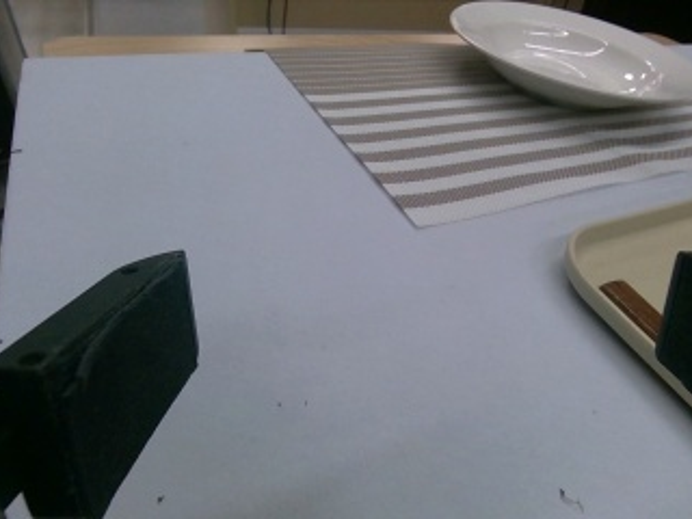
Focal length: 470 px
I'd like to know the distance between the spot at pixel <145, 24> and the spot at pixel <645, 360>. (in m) 2.641
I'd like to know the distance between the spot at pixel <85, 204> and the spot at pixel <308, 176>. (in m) 0.106
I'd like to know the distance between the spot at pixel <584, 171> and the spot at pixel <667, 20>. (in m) 1.208
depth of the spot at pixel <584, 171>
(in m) 0.295
